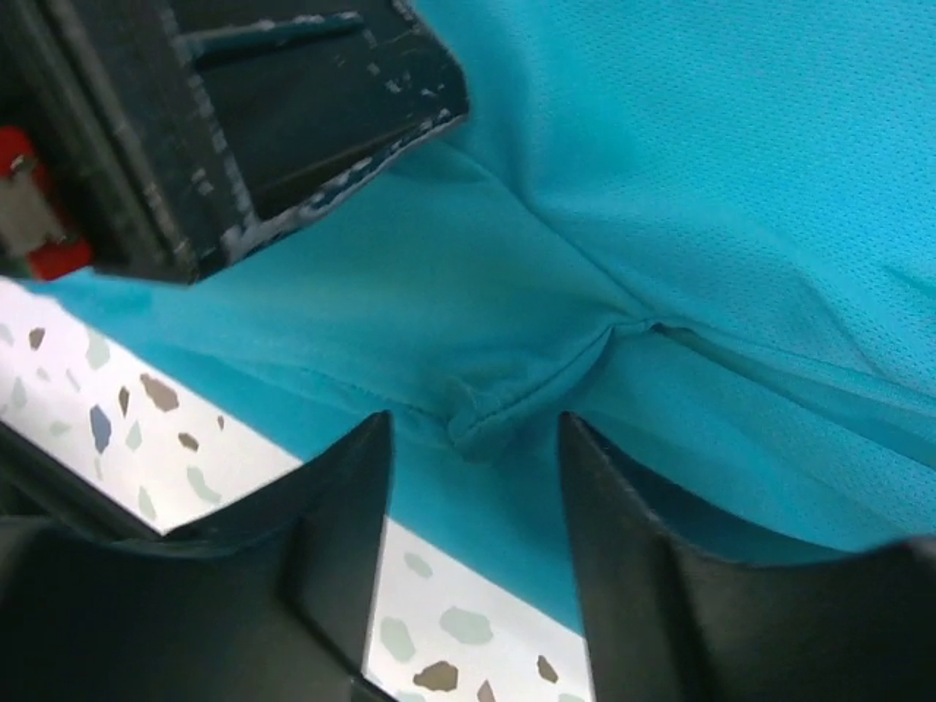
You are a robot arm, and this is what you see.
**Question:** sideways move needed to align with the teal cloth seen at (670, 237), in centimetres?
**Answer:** 4.8 cm to the right

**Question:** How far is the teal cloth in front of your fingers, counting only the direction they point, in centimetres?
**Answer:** 3.1 cm

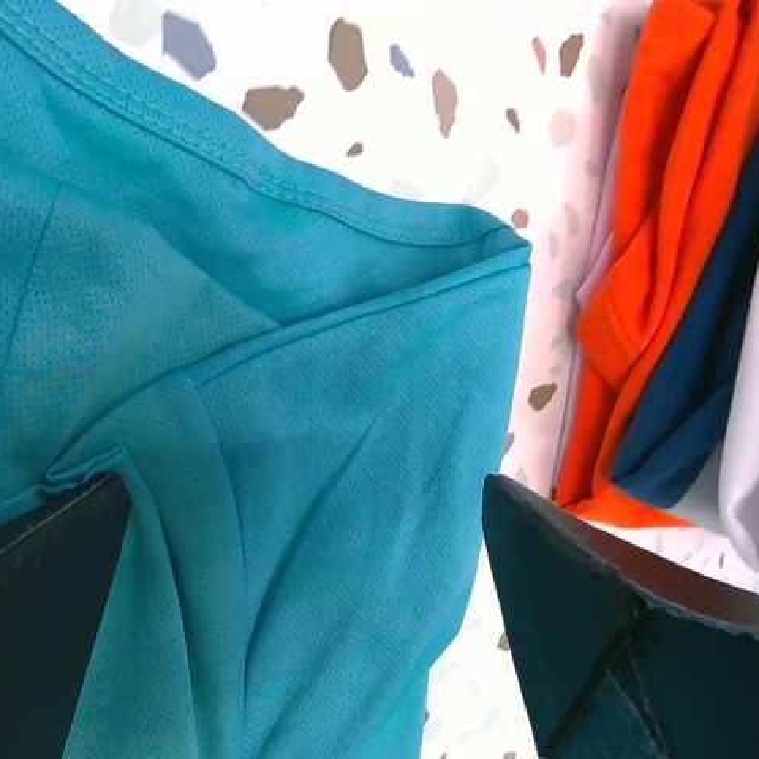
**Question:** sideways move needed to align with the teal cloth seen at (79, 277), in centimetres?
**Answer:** 4.4 cm to the left

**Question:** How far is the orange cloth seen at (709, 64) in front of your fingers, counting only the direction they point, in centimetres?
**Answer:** 14.6 cm

